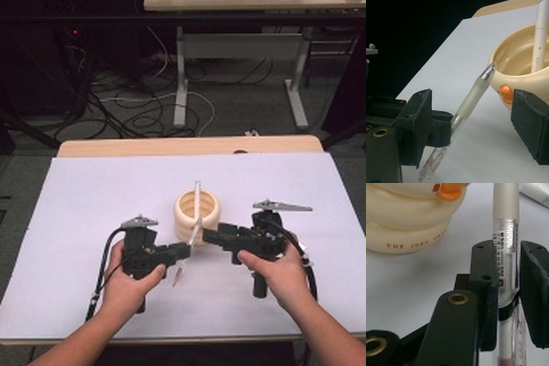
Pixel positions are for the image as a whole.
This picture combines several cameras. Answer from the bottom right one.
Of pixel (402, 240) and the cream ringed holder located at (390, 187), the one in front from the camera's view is the cream ringed holder located at (390, 187).
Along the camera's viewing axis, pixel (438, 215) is 163 millimetres out.
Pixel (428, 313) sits 189 millimetres from the camera.
